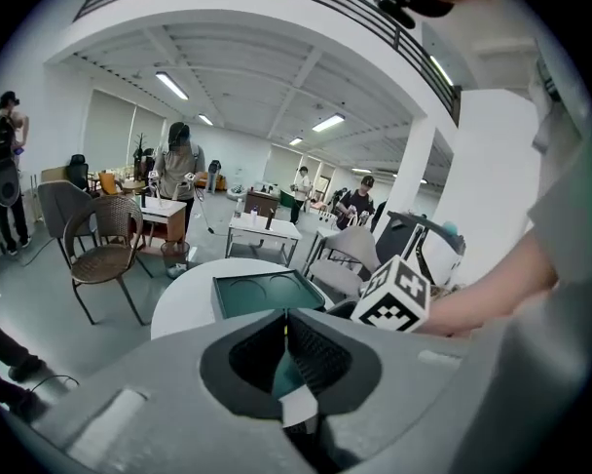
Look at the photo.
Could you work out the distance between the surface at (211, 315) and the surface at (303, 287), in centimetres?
24.1 centimetres
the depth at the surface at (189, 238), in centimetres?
205.2 centimetres
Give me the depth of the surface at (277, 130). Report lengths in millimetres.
4321 millimetres
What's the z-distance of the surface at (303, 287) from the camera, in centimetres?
39.0 centimetres
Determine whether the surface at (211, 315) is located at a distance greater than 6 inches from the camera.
yep
